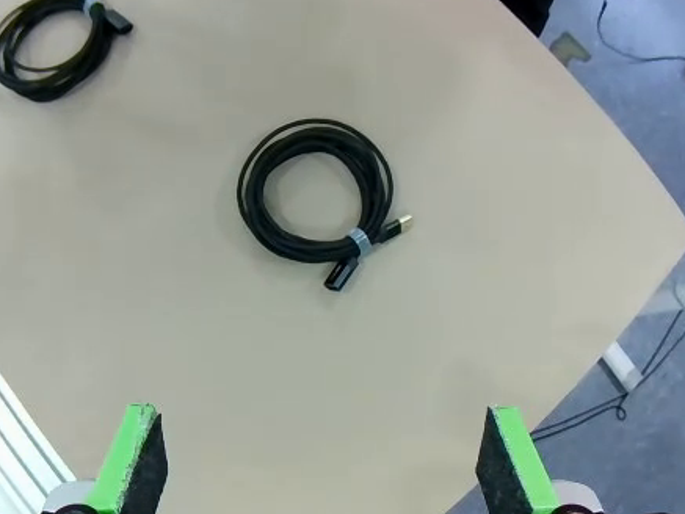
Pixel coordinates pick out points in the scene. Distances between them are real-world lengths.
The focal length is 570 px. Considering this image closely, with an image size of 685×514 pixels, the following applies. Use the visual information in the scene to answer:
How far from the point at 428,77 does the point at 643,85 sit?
1431 millimetres

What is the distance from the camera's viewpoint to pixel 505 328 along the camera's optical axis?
18.87 inches

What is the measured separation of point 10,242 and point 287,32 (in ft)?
1.053

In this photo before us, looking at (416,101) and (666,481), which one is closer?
(416,101)

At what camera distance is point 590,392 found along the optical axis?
1392 millimetres

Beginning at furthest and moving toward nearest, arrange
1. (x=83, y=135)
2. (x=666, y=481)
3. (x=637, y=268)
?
(x=666, y=481) → (x=637, y=268) → (x=83, y=135)

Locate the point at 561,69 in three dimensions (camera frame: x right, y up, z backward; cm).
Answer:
(22.7, 19.2, -53.6)

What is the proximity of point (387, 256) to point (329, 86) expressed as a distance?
16.3 cm

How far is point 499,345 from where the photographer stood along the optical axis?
0.476 m

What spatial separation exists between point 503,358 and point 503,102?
0.239m

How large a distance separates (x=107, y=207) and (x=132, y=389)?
15.7cm

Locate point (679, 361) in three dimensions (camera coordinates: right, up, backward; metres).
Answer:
(0.979, -0.289, -1.428)

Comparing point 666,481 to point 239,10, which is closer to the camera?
point 239,10

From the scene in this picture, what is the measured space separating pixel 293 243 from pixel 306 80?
0.524 ft

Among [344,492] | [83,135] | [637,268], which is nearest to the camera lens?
[344,492]

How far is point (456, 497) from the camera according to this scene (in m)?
0.449

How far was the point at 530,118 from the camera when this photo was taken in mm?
520

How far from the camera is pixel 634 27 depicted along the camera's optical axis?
5.327 ft

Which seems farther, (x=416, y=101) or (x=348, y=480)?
(x=416, y=101)

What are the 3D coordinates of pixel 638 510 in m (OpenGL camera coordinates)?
(0.847, -0.697, -1.341)

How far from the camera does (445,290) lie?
480 millimetres

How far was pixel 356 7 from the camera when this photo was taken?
52.3 centimetres

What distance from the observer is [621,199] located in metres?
0.515
